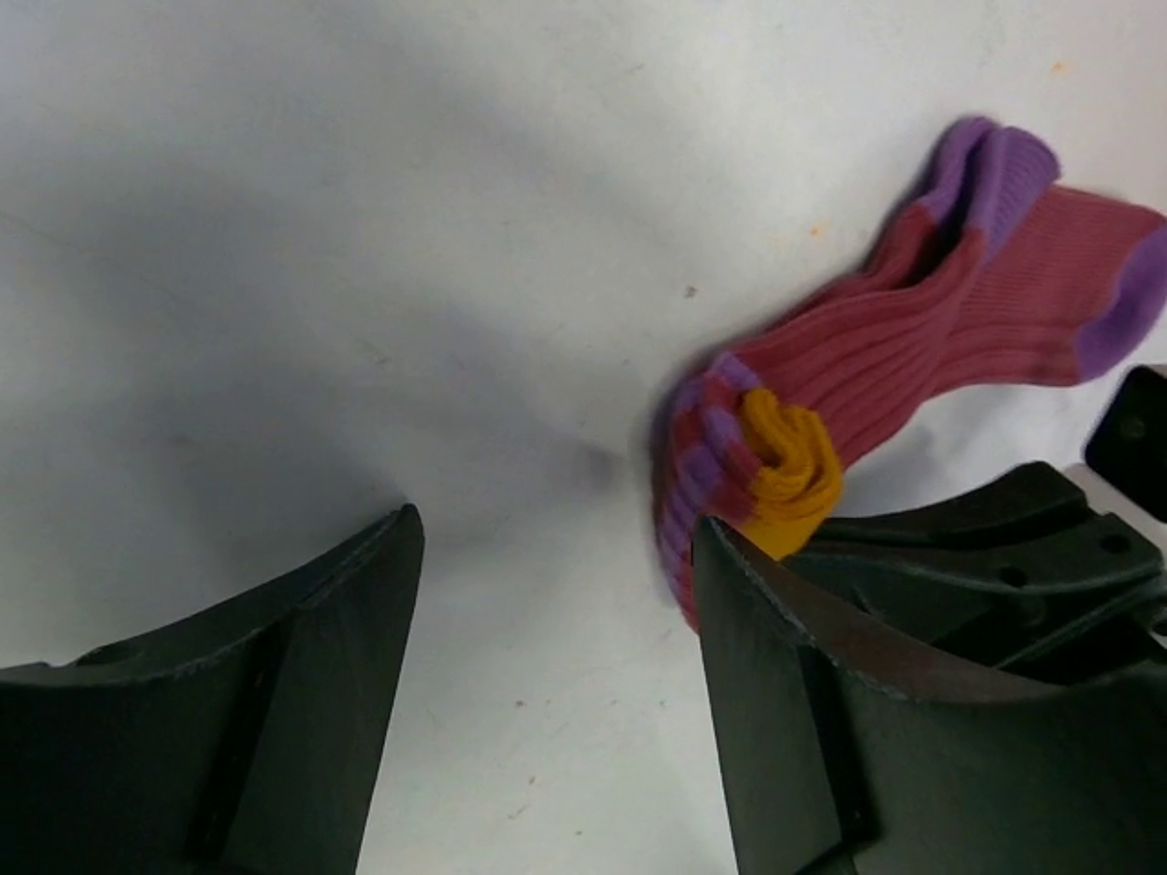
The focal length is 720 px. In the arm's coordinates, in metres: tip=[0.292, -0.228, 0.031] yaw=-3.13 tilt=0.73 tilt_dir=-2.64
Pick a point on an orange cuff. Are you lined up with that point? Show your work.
Orange cuff: at (786, 478)
Where the gripper would land if it went straight down: (499, 481)
Error right in the image ≈ 0.057 m
Error up in the image ≈ -0.003 m
Image right, in the arm's axes = (cos(yaw), sin(yaw)) = (cos(-3.13), sin(-3.13)) = (-1.000, -0.012)
Image up, in the arm's axes = (-sin(yaw), cos(yaw)) = (0.012, -1.000)
Move = error right · image right + error up · image up = 0.057 · (-1.000, -0.012) + (-0.003) · (0.012, -1.000) = (-0.057, 0.002) m
Target = tip + move = (0.292, -0.228) + (-0.057, 0.002) = (0.235, -0.226) m
Distance to move = √((-0.057)² + 0.002²) = 0.057 m
Lined up (within 0.02 m)? 0.057 ≥ 0.02, so no
